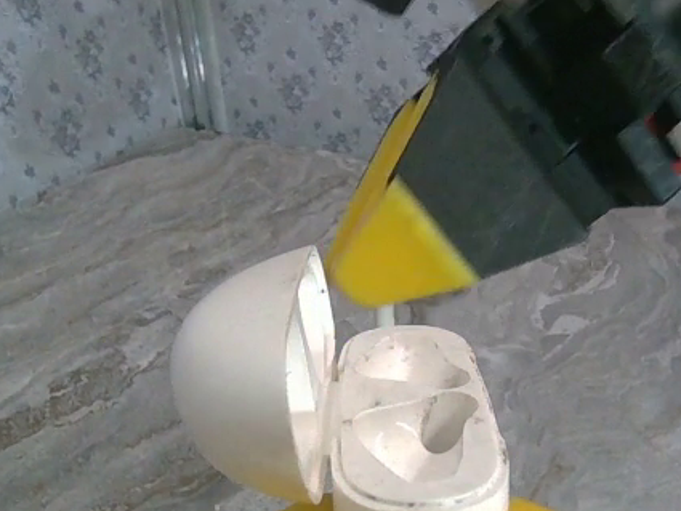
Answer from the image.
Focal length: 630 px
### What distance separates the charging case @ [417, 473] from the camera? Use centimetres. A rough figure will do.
About 7cm.

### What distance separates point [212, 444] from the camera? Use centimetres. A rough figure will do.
About 7cm.

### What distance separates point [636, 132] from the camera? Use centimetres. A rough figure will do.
About 16cm.

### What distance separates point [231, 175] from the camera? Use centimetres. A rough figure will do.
About 67cm.

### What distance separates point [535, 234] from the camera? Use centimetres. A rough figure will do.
About 16cm.

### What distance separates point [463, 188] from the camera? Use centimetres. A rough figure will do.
About 16cm.

